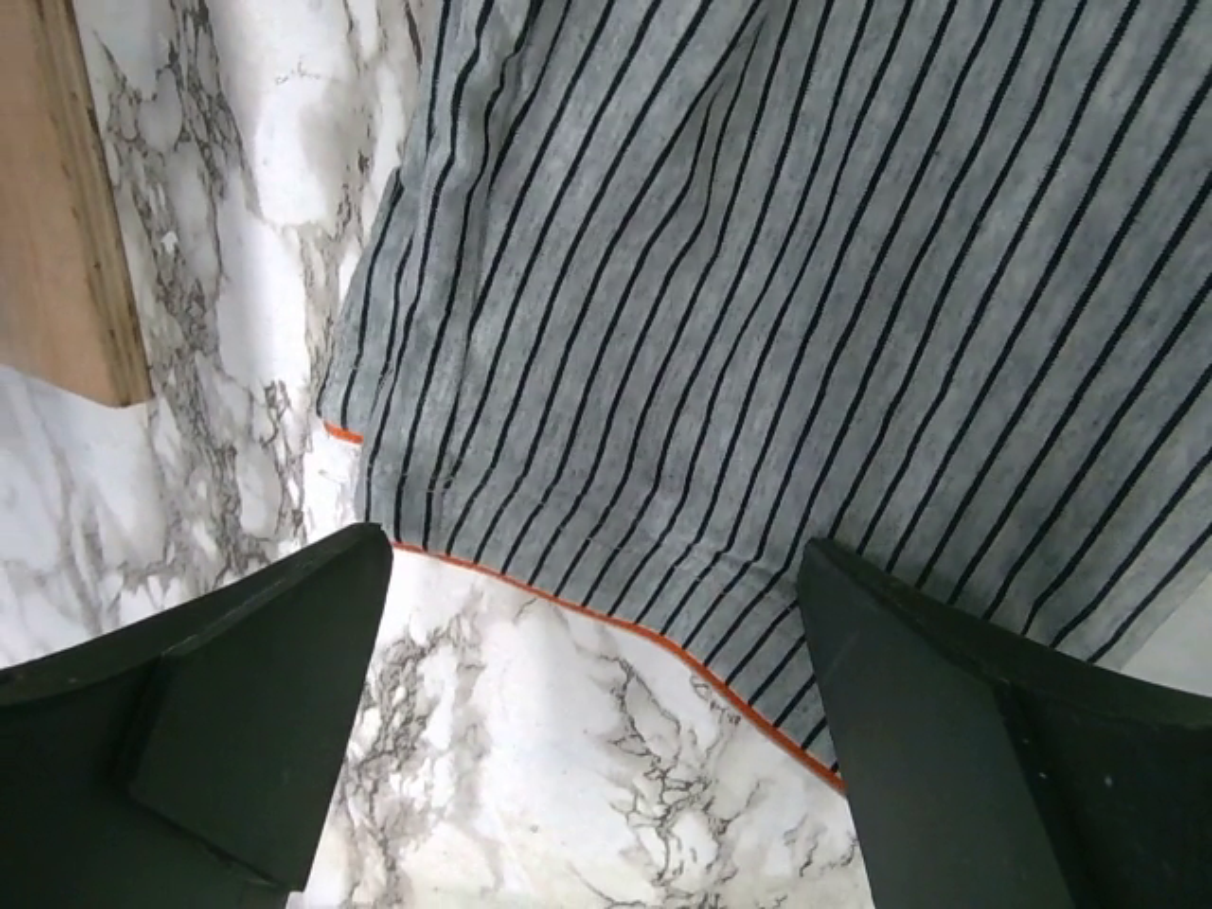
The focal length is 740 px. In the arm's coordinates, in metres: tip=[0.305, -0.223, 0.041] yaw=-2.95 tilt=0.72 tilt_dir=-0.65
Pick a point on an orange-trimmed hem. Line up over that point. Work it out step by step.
Orange-trimmed hem: at (750, 714)
Where the gripper would land: (621, 525)
Offset right in the image ~ 0.030 m
Offset up in the image ~ -0.043 m
Image right, in the arm's axes = (cos(yaw), sin(yaw)) = (cos(-2.95), sin(-2.95)) = (-0.982, -0.190)
Image up, in the arm's axes = (-sin(yaw), cos(yaw)) = (0.190, -0.982)
Move = offset right * image right + offset up * image up = 0.030 * (-0.982, -0.190) + (-0.043) * (0.190, -0.982) = (-0.038, 0.037) m
New position = tip + move = (0.305, -0.223) + (-0.038, 0.037) = (0.267, -0.186) m
Length of the move = sqrt((-0.038)**2 + 0.037**2) = 0.053 m
Already lined up (within 0.02 m)? 0.053 >= 0.02, so no
